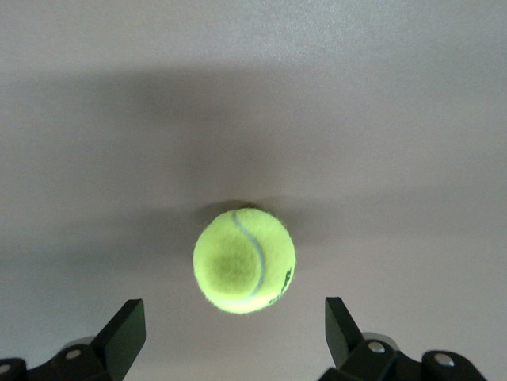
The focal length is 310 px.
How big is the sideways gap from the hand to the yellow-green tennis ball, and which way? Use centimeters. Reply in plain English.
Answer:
I'd say 0.4 centimeters right.
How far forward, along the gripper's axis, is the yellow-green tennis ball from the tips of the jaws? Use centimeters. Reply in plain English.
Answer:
Approx. 1.9 centimeters.
